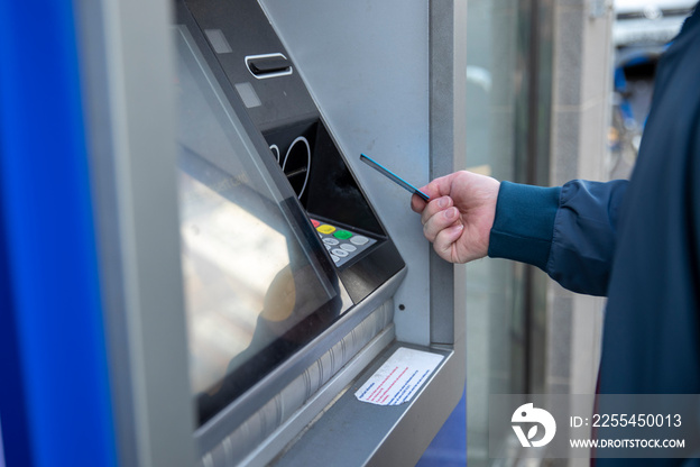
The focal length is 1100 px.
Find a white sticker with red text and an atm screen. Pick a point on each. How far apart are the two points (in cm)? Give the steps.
White sticker with red text: pixel (398, 377), depth ~ 103.6 cm
Atm screen: pixel (239, 248), depth ~ 90.9 cm
Difference in the image plane ~ 18.6 cm
Depth difference = 103.6 - 90.9 = 12.7 cm
Straight-line distance = sqrt(difference in the image plane**2 + depth difference**2) = sqrt(18.6**2 + 12.7**2) = 22.5 cm
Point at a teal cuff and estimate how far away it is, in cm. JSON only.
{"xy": [524, 223], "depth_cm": 112.6}
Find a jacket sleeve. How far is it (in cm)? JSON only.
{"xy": [561, 230], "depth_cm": 110.2}
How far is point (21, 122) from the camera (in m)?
0.678
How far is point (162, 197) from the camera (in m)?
0.689
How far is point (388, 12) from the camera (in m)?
1.064
